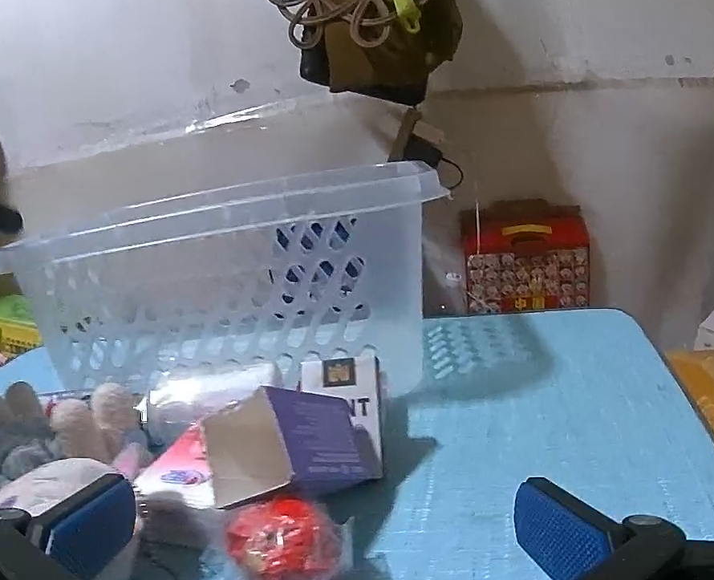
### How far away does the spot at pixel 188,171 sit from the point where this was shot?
about 124.1 cm

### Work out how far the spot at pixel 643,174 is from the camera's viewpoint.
about 116.4 cm

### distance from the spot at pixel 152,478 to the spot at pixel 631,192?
about 119.1 cm

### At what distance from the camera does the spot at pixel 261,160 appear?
about 122.7 cm

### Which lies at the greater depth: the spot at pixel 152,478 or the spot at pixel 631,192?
the spot at pixel 631,192

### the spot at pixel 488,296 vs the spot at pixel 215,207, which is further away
the spot at pixel 488,296

